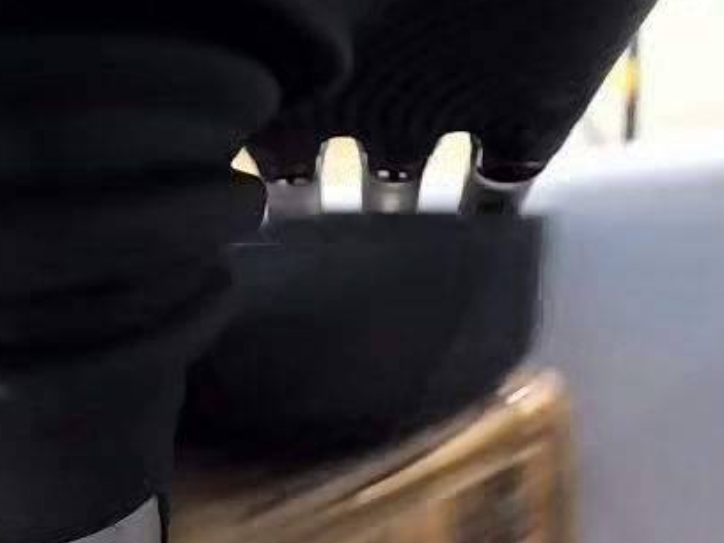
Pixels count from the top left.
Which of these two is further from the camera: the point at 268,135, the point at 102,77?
point at 268,135
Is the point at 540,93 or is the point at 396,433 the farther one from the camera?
point at 396,433
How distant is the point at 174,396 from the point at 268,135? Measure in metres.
0.062
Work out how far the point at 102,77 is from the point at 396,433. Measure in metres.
0.110
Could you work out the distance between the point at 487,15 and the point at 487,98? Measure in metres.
0.020
